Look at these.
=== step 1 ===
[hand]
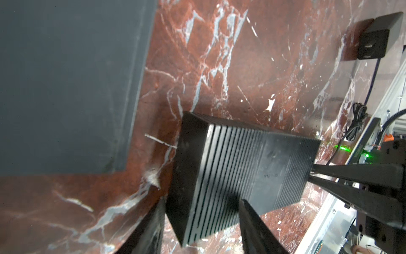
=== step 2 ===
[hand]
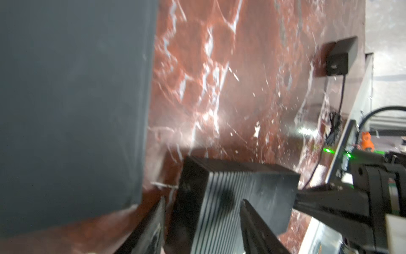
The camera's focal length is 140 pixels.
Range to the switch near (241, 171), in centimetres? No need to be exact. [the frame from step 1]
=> About 9 cm
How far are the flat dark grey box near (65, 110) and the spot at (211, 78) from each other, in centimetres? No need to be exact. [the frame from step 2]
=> About 8 cm
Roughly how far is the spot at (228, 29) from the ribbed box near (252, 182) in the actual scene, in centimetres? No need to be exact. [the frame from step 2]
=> About 11 cm
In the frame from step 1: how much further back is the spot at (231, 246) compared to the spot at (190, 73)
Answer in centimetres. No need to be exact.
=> About 7 cm
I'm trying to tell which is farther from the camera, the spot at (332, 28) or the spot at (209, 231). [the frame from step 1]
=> The spot at (332, 28)
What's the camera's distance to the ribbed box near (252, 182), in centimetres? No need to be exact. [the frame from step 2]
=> About 11 cm
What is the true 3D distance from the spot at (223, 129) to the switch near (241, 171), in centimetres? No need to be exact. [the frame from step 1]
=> About 3 cm
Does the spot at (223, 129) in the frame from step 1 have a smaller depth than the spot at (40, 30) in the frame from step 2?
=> No
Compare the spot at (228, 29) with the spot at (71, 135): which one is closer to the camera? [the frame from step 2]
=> The spot at (71, 135)
